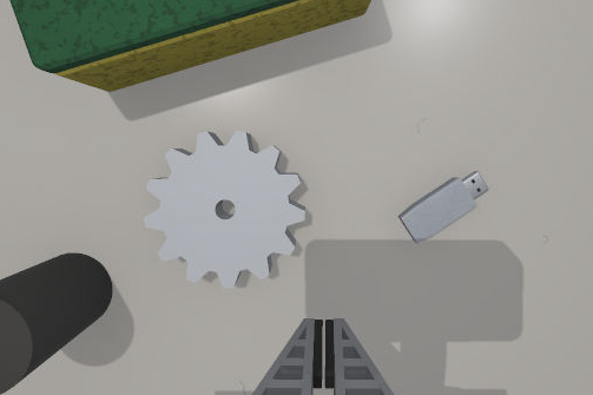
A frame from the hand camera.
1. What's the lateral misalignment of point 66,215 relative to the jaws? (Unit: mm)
Left by 87 millimeters.
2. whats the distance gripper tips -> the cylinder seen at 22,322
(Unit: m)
0.074 meters.
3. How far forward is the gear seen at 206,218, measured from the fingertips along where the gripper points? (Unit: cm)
2.6 centimeters.
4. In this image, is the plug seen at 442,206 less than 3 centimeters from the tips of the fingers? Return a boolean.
False
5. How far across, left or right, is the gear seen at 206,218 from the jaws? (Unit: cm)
Left by 3.7 centimeters.
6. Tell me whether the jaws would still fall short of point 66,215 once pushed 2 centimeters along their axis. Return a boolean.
True
